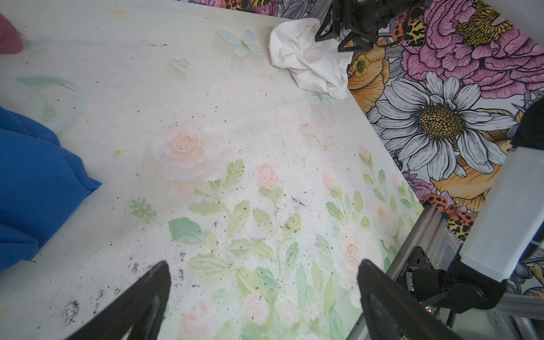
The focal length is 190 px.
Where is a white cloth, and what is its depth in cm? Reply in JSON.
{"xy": [316, 64], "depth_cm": 48.4}
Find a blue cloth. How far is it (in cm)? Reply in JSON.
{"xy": [46, 183], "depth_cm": 19.8}
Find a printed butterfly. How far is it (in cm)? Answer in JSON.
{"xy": [244, 44], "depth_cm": 47.7}
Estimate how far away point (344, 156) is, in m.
0.49
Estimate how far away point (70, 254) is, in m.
0.20
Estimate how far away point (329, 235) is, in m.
0.37
